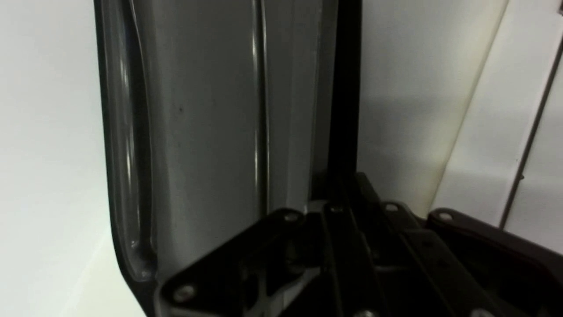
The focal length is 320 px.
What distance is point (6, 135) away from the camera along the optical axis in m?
0.497

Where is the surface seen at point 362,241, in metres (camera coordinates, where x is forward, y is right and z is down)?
(0.099, 0.024, 0.025)

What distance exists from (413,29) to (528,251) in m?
0.338

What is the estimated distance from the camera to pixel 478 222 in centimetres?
11.9

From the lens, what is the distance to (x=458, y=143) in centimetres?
30.4

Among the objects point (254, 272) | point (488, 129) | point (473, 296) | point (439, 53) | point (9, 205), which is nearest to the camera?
point (473, 296)

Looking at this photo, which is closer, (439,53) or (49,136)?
(439,53)

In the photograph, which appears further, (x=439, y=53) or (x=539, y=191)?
(x=439, y=53)

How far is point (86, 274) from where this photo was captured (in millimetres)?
607

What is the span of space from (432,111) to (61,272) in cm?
65.7

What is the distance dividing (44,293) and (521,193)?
28.25 inches

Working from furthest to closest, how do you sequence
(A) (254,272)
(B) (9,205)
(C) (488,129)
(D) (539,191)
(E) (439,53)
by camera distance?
1. (B) (9,205)
2. (E) (439,53)
3. (C) (488,129)
4. (D) (539,191)
5. (A) (254,272)

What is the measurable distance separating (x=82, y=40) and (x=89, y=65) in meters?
0.040

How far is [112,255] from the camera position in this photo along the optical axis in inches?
23.95

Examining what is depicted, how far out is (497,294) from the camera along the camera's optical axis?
10.4 cm

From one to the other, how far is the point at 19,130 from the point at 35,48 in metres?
0.130

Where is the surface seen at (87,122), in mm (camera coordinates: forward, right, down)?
(562, -342, -65)

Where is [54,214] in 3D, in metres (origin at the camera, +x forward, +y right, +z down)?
(0.556, -0.396, 0.094)

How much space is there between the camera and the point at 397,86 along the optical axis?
0.371m

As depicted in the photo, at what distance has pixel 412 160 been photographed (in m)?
0.332

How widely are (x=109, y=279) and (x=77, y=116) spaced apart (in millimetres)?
306

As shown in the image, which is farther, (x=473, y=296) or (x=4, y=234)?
(x=4, y=234)

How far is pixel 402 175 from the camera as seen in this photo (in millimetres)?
334
